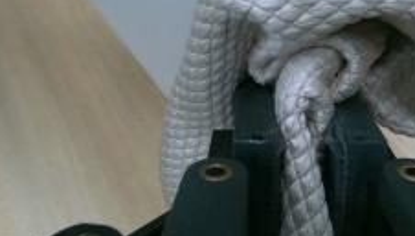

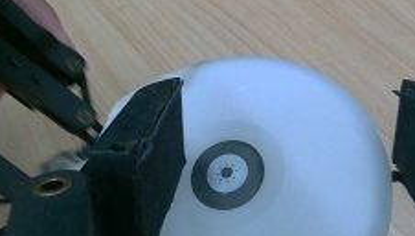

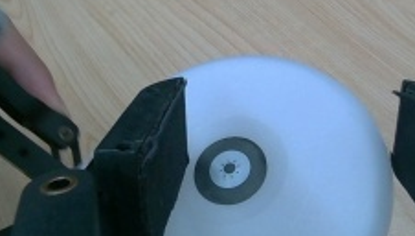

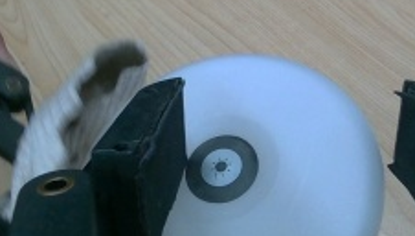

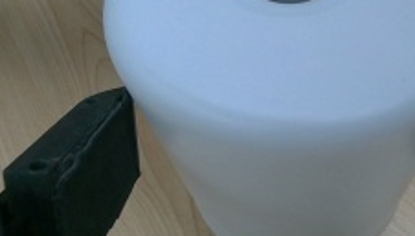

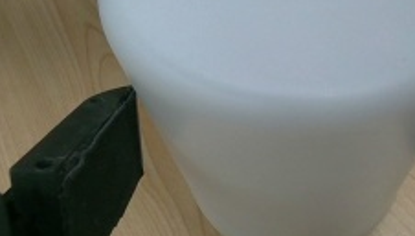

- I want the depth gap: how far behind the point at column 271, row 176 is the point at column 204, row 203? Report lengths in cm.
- Approximately 5.7 cm.
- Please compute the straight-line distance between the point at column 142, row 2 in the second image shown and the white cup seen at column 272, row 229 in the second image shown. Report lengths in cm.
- Approximately 31.0 cm.
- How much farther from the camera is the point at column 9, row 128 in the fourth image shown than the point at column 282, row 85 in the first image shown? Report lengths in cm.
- 5.8 cm.
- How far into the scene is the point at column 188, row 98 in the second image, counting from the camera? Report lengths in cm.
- Approximately 11.1 cm.
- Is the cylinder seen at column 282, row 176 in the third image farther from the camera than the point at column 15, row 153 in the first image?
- No.
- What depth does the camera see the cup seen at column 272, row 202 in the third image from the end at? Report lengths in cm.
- Approximately 10.0 cm.
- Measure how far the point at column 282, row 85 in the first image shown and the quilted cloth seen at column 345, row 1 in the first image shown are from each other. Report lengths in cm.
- Approximately 2.3 cm.
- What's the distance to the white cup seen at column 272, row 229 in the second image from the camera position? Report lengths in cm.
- Approximately 8.4 cm.
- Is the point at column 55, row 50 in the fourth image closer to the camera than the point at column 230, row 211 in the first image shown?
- No.
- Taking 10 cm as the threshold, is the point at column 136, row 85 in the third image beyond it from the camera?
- Yes.
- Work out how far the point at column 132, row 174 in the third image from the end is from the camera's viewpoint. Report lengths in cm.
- Approximately 7.0 cm.
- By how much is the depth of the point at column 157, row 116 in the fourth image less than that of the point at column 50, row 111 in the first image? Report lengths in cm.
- 13.4 cm.
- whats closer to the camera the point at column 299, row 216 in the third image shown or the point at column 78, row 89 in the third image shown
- The point at column 299, row 216 in the third image shown.
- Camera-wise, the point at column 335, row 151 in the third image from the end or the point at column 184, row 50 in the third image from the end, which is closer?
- The point at column 335, row 151 in the third image from the end.
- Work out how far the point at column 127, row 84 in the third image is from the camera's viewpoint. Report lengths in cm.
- Approximately 30.6 cm.
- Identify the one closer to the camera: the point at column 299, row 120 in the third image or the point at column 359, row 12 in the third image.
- The point at column 299, row 120 in the third image.
